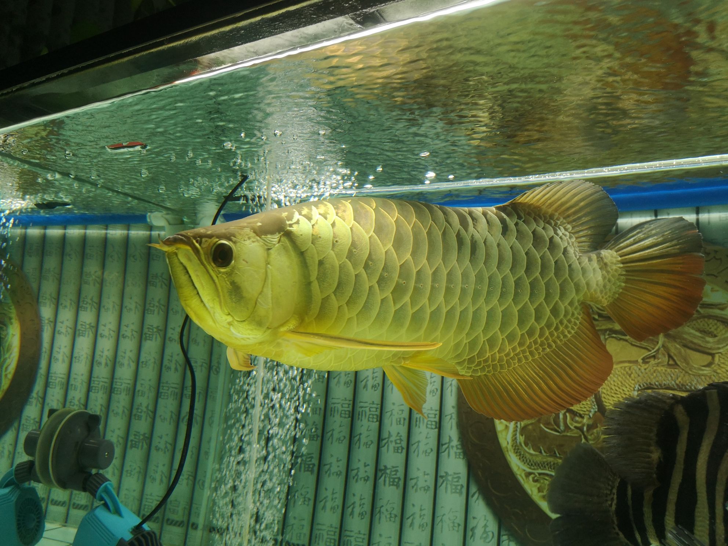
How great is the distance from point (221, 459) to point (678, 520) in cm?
192

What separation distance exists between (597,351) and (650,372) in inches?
43.5

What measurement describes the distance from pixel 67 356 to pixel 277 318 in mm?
1949

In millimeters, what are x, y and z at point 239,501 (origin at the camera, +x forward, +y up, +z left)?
(1886, -1009, 550)

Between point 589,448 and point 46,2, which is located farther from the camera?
point 46,2

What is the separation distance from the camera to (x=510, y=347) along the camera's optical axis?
433mm

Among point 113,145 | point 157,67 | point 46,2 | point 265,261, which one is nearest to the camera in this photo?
point 265,261

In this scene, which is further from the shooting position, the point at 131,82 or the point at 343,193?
the point at 343,193

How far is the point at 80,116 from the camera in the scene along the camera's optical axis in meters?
0.92

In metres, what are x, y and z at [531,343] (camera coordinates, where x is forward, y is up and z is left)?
(0.44, -0.07, -0.17)

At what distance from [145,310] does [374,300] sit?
1.94m

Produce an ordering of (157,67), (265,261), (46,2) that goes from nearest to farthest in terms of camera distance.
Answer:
(265,261) → (157,67) → (46,2)

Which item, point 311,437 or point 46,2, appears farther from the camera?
point 311,437

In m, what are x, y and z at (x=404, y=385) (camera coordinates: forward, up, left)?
(0.47, -0.12, -0.04)

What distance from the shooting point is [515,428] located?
1.55 meters

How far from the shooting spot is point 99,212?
6.47 feet

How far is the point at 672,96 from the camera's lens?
760mm

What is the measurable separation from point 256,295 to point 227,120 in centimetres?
76

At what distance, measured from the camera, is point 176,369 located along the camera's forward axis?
2.05m

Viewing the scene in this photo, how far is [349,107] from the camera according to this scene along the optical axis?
2.82 feet

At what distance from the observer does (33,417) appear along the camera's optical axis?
5.62 ft

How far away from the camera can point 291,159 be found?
117cm

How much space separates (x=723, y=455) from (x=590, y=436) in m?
1.01
